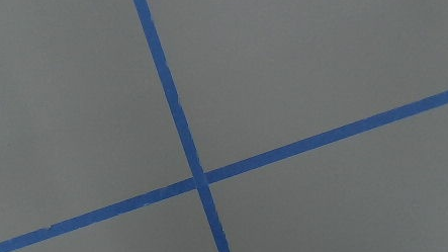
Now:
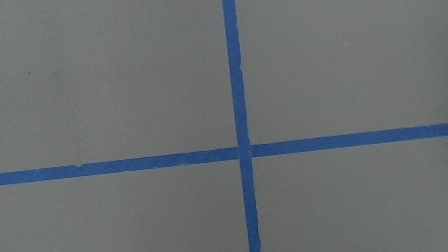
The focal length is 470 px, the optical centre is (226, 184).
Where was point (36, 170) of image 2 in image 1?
[10, 240]
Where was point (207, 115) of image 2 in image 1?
[158, 154]
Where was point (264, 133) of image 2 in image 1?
[214, 159]
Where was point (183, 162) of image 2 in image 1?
[145, 202]
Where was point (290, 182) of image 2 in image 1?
[249, 200]
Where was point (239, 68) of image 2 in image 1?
[178, 103]
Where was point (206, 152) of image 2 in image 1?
[165, 188]
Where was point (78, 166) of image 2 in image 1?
[48, 228]
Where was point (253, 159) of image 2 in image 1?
[210, 186]
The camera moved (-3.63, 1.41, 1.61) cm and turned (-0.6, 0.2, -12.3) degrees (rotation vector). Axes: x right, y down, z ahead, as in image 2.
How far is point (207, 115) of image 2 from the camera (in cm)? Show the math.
Match in image 1: (158, 154)
Lens distortion: small
With the camera's turn undone = (158, 154) rotated by (0.6, -0.2, 12.3) degrees = (165, 135)
Shift in x = 165 − 207 = -42 px
Pixels from centre = 165 − 226 = -61 px
Depth = (focal length × move right − pixels from centre × move ahead) ÷ shift = (470 × (-3.63) − (-61) × 1.61) ÷ (-42) = (-1706.1 − (-98.21)) ÷ (-42) = -1607.89 ÷ (-42) = 38.3 cm
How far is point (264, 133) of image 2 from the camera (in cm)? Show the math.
Match in image 1: (214, 159)
Lens distortion: small
With the camera's turn undone = (214, 159) rotated by (0.6, -0.2, 12.3) degrees = (218, 152)
Shift in x = 218 − 264 = -46 px
Pixels from centre = 218 − 226 = -8 px
Depth = (focal length × move right − pixels from centre × move ahead) ÷ shift = (470 × (-3.63) − (-8) × 1.61) ÷ (-46) = (-1706.1 − (-12.88)) ÷ (-46) = -1693.22 ÷ (-46) = 36.8 cm
